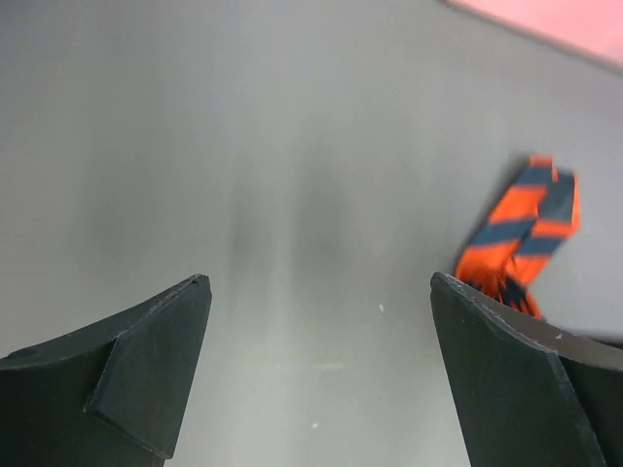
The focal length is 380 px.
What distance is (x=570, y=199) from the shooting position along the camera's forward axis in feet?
1.011

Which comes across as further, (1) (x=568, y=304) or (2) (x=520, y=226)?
(1) (x=568, y=304)

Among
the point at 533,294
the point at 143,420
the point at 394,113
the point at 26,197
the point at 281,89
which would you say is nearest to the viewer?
the point at 143,420

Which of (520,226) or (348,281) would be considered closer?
(348,281)

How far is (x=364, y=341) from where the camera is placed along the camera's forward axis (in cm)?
27.5

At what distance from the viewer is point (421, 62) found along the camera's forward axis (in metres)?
0.285

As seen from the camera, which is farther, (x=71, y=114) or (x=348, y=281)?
(x=348, y=281)

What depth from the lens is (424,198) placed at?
28.9 cm

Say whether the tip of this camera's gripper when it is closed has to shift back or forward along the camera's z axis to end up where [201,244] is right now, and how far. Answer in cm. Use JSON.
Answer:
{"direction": "forward", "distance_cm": 8.9}

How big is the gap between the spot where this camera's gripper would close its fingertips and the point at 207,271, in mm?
114

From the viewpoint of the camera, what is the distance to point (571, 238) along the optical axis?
1.098ft

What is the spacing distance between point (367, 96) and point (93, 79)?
17.6cm

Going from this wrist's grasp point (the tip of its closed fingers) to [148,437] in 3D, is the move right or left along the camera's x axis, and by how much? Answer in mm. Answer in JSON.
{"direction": "left", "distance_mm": 45}

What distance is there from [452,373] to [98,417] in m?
0.102

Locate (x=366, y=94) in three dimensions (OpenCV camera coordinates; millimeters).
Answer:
(37, -104, 271)

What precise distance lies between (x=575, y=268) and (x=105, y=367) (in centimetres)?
38.2

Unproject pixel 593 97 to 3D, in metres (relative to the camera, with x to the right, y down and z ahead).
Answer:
(0.258, -0.131, 0.341)

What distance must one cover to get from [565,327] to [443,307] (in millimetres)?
275

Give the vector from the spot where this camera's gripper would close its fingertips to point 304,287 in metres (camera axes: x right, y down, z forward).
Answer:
(-0.008, 0.014, 0.110)

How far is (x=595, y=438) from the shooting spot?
61 millimetres

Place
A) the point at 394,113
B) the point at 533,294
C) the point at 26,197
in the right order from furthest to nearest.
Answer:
the point at 533,294 > the point at 394,113 > the point at 26,197

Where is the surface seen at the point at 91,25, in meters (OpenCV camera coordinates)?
(-0.130, -0.125, 0.216)

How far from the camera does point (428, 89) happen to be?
0.287 m

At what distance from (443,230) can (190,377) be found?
226mm

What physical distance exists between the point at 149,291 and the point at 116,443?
156 millimetres

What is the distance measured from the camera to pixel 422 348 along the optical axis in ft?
0.952

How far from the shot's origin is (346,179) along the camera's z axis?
26.7cm
